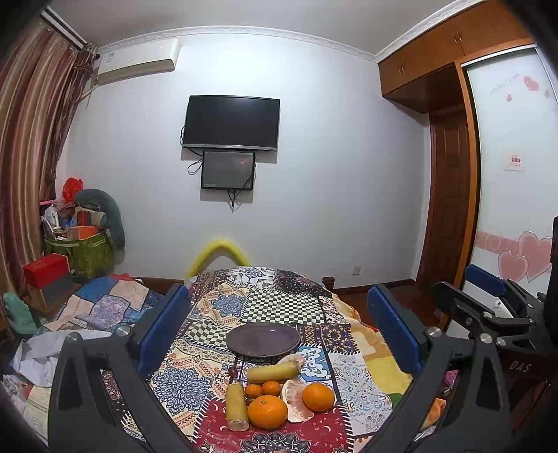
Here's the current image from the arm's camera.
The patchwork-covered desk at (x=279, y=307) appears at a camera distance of 70.9 centimeters.
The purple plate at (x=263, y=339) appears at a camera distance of 52.2 centimeters.
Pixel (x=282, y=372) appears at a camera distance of 35.4 centimeters.
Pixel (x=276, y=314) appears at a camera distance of 66.5 centimeters.
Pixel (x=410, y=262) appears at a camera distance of 213.9 centimeters.
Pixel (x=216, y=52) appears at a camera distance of 137.3 centimeters.
